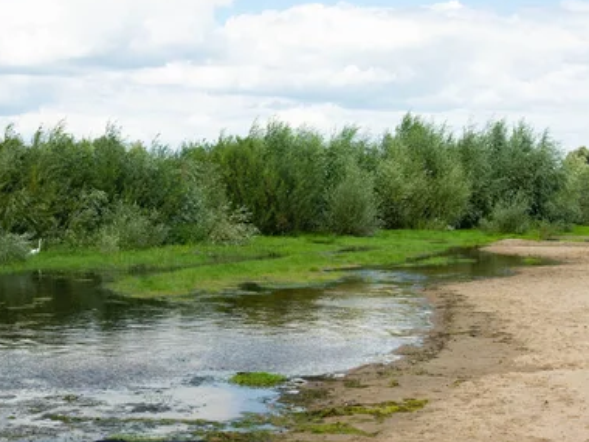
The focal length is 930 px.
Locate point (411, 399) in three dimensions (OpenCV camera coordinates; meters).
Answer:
(1.40, 2.13, 11.22)

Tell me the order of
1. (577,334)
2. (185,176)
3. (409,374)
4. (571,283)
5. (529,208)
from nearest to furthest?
1. (409,374)
2. (577,334)
3. (571,283)
4. (185,176)
5. (529,208)

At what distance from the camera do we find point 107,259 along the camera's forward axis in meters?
28.8

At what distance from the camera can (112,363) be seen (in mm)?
13705

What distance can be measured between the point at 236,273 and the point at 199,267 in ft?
5.32

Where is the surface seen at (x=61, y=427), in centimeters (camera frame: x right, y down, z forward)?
(-254, 224, 1016)

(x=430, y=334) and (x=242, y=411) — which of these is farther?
(x=430, y=334)

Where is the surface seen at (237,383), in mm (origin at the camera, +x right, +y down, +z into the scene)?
(-751, 2156, 12399)

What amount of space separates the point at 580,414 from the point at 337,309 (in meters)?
9.83

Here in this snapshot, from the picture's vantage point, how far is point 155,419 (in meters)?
10.6

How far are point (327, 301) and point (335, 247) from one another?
610 inches

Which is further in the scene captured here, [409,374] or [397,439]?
[409,374]

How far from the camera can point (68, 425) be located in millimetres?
10234

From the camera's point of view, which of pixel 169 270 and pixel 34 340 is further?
pixel 169 270

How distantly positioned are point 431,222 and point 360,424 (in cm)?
3763

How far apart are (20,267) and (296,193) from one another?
16975 millimetres

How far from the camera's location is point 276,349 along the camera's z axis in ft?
48.9

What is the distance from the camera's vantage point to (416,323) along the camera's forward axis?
17.6 meters

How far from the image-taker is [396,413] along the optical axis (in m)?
10.5

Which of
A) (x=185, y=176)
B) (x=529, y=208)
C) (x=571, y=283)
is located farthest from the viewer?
(x=529, y=208)

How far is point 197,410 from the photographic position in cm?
1104

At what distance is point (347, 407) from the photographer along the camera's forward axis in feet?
35.8

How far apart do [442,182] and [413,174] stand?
5.05 feet
